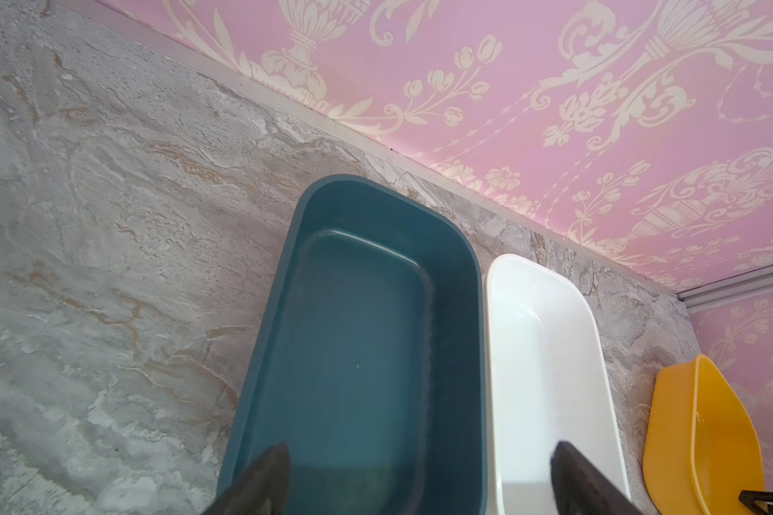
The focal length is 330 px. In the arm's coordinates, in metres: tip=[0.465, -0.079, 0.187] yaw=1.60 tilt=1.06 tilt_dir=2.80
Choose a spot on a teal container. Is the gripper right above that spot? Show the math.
Teal container: pixel (361, 340)
Going straight down, the gripper lands at: (279, 461)
Gap right in the image ≈ 0.050 m
Gap up in the image ≈ 0.084 m
Image right, in the arm's axes = (cos(yaw), sin(yaw)) = (cos(1.60), sin(1.60)) = (-0.029, 1.000)
Image up, in the arm's axes = (-sin(yaw), cos(yaw)) = (-1.000, -0.029)
Move = gap right × image right + gap up × image up = 0.050 × (-0.029, 1.000) + 0.084 × (-1.000, -0.029) = (-0.085, 0.048) m
Target = tip + move = (0.465, -0.079) + (-0.085, 0.048) = (0.380, -0.031) m
Length of the move = √((-0.085)² + 0.048²) = 0.098 m
Lined up (within 0.02 m)? 0.098 ≥ 0.02, so no
